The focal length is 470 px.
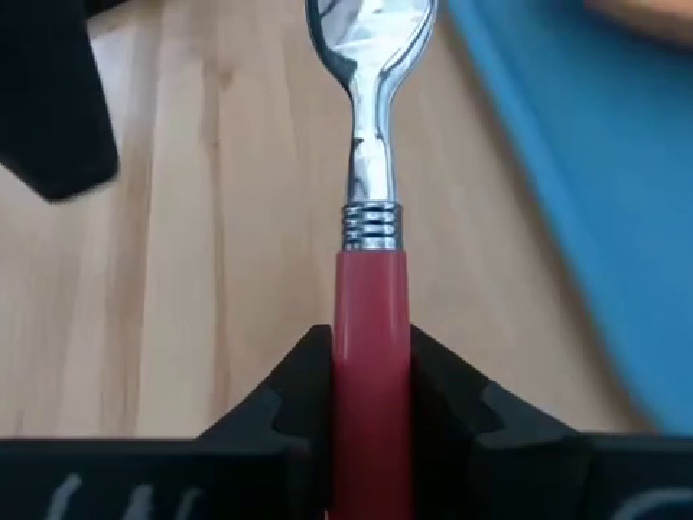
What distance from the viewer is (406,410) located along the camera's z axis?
0.262 ft

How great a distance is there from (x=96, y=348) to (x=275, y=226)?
112 millimetres

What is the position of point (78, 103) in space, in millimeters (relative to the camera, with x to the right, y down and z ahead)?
(-42, -25, 70)

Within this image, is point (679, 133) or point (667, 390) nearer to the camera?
point (667, 390)

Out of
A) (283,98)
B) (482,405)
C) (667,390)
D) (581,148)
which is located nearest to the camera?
(482,405)

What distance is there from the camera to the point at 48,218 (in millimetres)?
289

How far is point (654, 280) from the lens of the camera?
0.580ft

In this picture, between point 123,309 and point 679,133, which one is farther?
point 123,309

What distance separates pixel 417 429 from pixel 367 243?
3.4 cm

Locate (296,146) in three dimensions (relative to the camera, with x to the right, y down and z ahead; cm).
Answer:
(-2.8, -6.2, 25.6)

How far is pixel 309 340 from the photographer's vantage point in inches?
3.69

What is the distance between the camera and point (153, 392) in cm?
21.0

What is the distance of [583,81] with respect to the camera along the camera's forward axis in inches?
8.80

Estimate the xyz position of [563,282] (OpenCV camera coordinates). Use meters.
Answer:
(0.082, 0.009, 0.185)

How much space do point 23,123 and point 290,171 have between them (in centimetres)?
18.6

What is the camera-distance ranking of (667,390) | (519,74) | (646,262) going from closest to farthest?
(667,390), (646,262), (519,74)

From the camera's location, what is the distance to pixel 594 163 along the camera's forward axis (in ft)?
0.669

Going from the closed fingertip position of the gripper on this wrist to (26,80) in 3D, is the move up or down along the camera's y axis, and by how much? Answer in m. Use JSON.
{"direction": "up", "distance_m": 0.047}

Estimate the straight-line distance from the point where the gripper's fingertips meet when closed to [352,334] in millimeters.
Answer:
26

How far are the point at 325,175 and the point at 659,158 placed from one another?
0.143 m

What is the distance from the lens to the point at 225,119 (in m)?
0.283

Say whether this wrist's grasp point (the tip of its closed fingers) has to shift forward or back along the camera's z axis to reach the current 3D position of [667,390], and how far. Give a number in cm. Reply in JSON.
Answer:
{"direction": "forward", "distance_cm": 3.1}

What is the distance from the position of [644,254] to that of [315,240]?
133mm

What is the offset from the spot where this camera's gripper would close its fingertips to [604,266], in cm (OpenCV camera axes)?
(8.3, -1.7, 5.1)

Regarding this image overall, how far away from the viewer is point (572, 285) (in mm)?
184

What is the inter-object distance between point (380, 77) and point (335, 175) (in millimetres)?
143

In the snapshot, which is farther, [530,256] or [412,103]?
[412,103]
